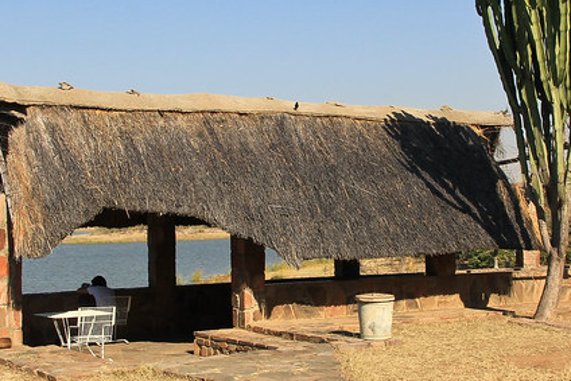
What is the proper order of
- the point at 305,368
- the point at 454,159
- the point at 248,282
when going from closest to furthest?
1. the point at 305,368
2. the point at 248,282
3. the point at 454,159

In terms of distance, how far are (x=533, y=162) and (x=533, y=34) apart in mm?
1997

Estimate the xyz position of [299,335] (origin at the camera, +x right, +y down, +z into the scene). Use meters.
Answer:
(0.19, 1.85, 11.99)

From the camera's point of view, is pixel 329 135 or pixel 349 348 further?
pixel 329 135

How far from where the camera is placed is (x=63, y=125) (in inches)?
507

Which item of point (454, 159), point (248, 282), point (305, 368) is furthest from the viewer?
point (454, 159)

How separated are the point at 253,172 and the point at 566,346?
5.15 metres

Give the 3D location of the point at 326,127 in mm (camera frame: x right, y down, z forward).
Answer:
(680, -1035, 15439)

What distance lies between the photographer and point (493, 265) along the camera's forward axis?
993 inches

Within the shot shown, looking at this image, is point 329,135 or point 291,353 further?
point 329,135

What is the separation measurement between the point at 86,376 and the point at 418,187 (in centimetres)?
698

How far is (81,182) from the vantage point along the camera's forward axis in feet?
41.0

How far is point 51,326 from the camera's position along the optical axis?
1565 centimetres

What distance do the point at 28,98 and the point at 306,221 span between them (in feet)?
13.6

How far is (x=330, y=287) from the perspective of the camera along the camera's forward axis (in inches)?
568

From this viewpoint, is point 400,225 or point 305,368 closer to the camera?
point 305,368

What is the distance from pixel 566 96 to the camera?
13728mm

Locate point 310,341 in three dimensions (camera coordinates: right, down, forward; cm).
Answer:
(32, 189, 1179)

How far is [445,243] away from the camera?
48.3 feet

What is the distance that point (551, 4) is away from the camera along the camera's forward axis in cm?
1339

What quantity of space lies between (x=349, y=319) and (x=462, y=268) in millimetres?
12817

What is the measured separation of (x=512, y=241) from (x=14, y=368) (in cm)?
828

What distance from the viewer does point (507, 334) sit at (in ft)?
40.7
